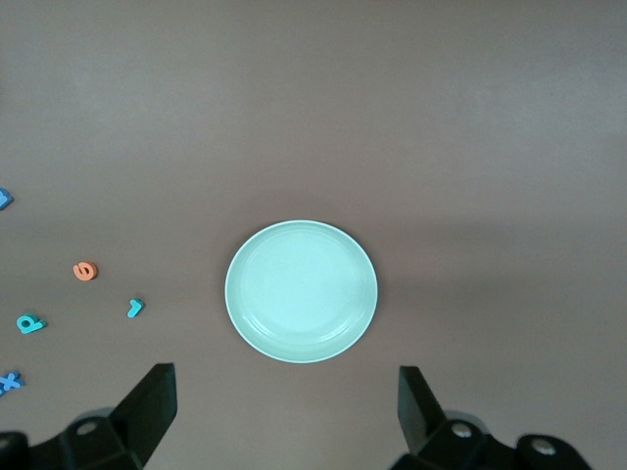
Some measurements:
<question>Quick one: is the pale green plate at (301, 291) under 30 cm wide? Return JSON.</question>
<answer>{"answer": true}</answer>
